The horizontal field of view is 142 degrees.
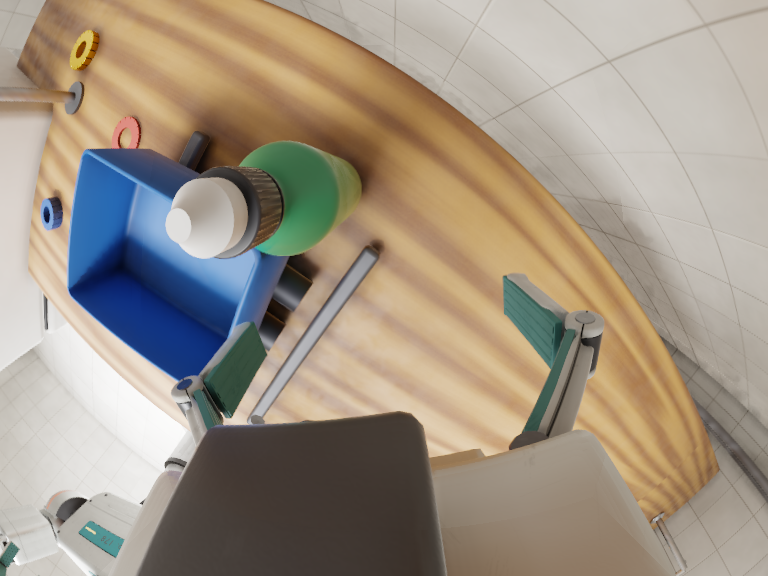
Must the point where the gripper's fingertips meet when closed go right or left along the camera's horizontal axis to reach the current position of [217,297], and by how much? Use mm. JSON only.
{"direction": "left", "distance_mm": 165}

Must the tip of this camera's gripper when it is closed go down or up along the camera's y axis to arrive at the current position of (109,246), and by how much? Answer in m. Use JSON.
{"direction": "up", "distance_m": 0.062}

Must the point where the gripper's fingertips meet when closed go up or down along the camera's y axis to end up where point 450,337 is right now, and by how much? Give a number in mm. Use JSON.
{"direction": "down", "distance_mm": 38}

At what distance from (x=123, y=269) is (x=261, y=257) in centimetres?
24.7

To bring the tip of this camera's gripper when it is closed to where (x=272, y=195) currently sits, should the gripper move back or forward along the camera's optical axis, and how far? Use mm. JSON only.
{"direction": "back", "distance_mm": 64}

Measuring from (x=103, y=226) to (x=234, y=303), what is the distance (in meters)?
0.17

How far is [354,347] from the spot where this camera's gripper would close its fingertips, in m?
0.18

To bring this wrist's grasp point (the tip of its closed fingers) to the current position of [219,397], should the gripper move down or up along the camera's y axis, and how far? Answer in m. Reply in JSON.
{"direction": "down", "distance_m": 0.033}

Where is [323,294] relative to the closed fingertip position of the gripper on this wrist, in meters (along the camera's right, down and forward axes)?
(-0.060, -0.010, 0.149)

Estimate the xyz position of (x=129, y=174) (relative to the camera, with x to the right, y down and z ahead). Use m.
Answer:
(-0.183, -0.082, 0.158)

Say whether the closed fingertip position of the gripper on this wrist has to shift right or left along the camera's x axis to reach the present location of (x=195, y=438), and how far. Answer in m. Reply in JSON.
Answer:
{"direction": "left", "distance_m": 0.068}

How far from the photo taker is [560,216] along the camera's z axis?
285 mm

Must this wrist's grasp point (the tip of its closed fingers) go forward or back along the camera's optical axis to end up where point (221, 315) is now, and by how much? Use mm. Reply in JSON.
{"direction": "forward", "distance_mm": 117}

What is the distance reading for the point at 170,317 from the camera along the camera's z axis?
0.882ft

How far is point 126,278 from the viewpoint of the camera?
0.27 meters

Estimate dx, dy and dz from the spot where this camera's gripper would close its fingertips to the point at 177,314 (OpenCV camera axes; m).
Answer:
(-0.217, 0.011, 0.107)

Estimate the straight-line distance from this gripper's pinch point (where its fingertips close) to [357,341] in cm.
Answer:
17.5

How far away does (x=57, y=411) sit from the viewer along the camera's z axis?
1.48 m

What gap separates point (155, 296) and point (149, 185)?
0.549ft

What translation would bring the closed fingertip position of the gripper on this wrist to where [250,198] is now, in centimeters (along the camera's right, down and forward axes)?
(-4.2, -4.7, -7.7)
